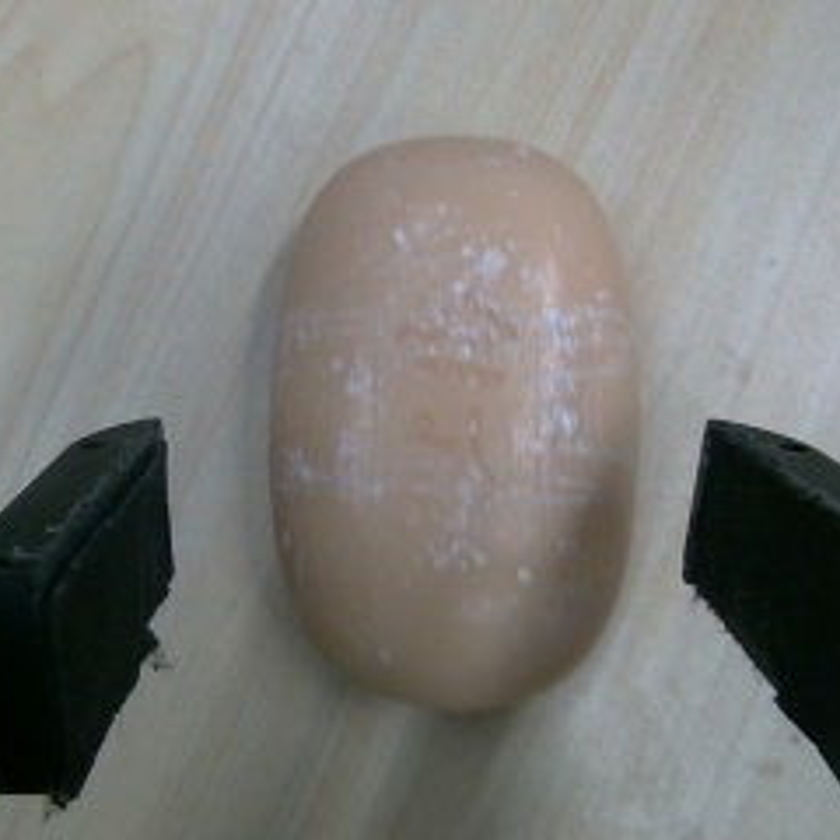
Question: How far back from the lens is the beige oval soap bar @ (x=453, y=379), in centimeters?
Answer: 11.3 cm.

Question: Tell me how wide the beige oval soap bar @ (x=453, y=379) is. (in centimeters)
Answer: 5.6 cm.

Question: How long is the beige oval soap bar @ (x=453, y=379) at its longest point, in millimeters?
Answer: 92 mm.

